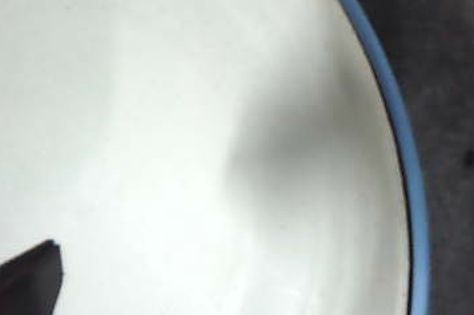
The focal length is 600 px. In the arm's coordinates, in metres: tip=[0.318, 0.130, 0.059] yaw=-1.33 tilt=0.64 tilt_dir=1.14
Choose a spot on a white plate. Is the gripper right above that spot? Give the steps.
White plate: pixel (97, 130)
Where the gripper would land: (318, 244)
Error right in the image ≈ -0.070 m
Error up in the image ≈ 0.024 m
Image right, in the arm's axes = (cos(yaw), sin(yaw)) = (cos(-1.33), sin(-1.33)) = (0.238, -0.971)
Image up, in the arm's axes = (-sin(yaw), cos(yaw)) = (0.971, 0.238)
Move = error right × image right + error up × image up = -0.070 × (0.238, -0.971) + 0.024 × (0.971, 0.238) = (0.007, 0.074) m
New position = tip + move = (0.318, 0.130) + (0.007, 0.074) = (0.325, 0.204) m
Distance to move = √(0.007² + 0.074²) = 0.074 m
Lined up (within 0.02 m)? 0.074 ≥ 0.02, so no
